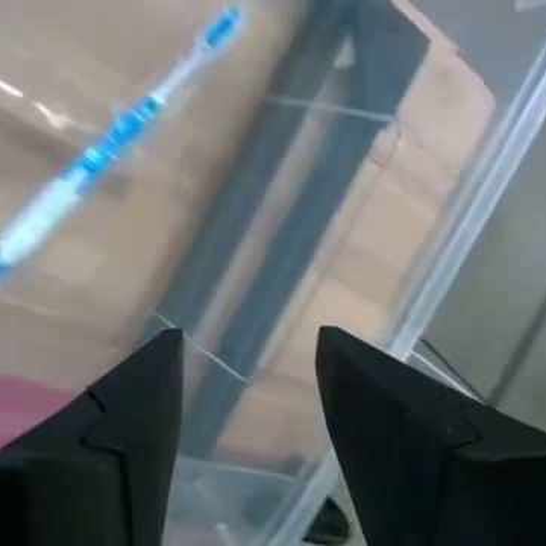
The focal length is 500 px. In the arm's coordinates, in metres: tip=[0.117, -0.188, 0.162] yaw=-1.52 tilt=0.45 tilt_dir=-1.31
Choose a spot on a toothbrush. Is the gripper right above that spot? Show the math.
Toothbrush: at (62, 194)
Going straight down, the gripper lands at: (94, 224)
Gap right in the image ≈ -0.015 m
Gap up in the image ≈ 0.017 m
Image right, in the arm's axes = (cos(yaw), sin(yaw)) = (cos(-1.52), sin(-1.52)) = (0.051, -0.999)
Image up, in the arm's axes = (-sin(yaw), cos(yaw)) = (0.999, 0.051)
Move = gap right × image right + gap up × image up = -0.015 × (0.051, -0.999) + 0.017 × (0.999, 0.051) = (0.016, 0.016) m
New position = tip + move = (0.117, -0.188) + (0.016, 0.016) = (0.133, -0.172) m
Distance to move = √(0.016² + 0.016²) = 0.023 m
Lined up (within 0.02 m)? 0.023 ≥ 0.02, so no
